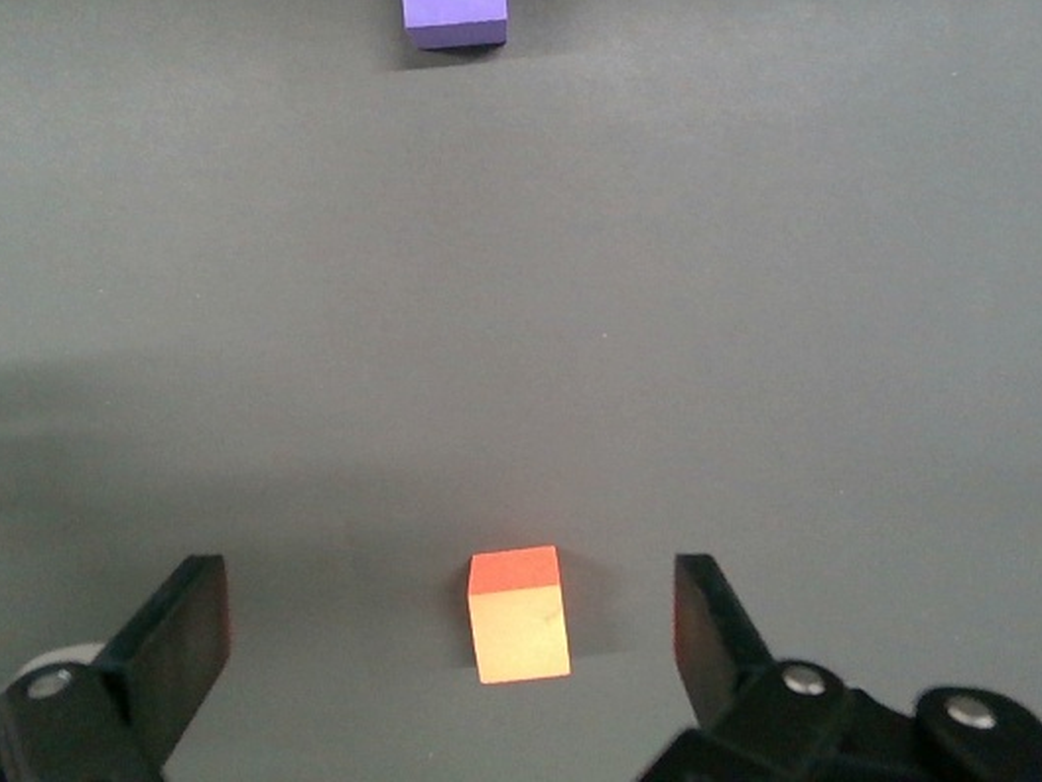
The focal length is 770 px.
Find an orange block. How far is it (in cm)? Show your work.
Position in the image: (513, 586)
Edges: (509, 552), (524, 677)
Size in the image = sqrt((524 - 509)^2 + (677 - 552)^2) = 126 px
Real size ≈ 8.1 cm
Distance = focal length * real size / size in the image = 770 * 8.1 / 126 = 49.5 cm
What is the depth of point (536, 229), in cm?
52.4
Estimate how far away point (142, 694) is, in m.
0.118
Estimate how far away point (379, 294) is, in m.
0.533
